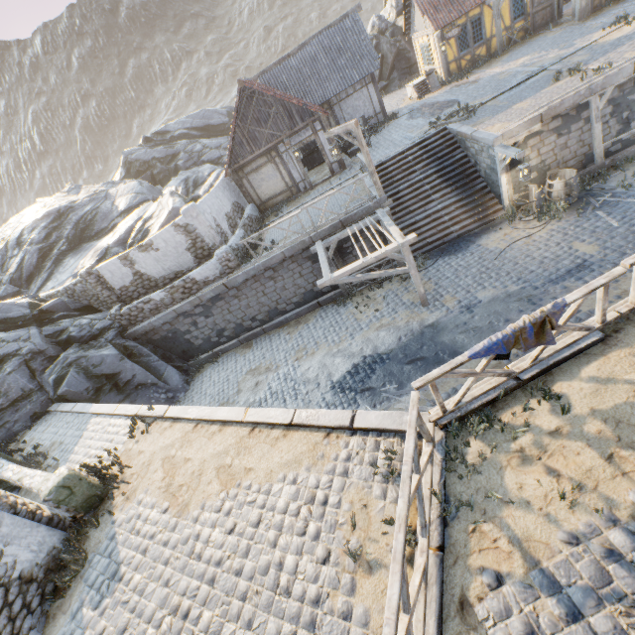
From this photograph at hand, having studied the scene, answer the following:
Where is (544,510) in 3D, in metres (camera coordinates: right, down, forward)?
(2.88, 2.45, 4.04)

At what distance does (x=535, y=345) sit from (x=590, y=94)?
12.7 m

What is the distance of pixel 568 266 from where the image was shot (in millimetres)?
10469

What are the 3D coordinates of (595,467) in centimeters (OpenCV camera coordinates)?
(359, 194, 409)

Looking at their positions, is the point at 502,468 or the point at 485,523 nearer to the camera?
the point at 485,523

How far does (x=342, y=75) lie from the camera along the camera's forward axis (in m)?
19.4

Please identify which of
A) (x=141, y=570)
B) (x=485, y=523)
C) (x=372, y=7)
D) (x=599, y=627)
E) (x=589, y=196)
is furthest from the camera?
(x=372, y=7)

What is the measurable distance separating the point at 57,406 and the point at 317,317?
37.8ft

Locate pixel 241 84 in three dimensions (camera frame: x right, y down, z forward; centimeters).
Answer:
(-346, -1061, 1448)

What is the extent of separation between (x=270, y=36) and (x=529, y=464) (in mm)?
93814

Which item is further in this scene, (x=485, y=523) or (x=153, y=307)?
(x=153, y=307)

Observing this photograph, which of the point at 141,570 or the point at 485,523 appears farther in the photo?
the point at 141,570

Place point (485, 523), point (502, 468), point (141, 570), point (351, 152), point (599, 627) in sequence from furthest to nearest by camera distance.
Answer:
point (351, 152) → point (141, 570) → point (502, 468) → point (485, 523) → point (599, 627)

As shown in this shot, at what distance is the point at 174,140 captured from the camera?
105 ft

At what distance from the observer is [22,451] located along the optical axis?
11.9 meters

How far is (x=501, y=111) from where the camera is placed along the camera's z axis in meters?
13.6

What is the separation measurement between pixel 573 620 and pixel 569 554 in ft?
1.97

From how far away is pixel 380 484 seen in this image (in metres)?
5.17

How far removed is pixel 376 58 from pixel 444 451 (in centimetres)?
2249

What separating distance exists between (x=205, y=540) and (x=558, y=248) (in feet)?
44.3

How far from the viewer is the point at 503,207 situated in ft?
45.0

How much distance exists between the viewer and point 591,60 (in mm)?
12930

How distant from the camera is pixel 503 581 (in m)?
3.76
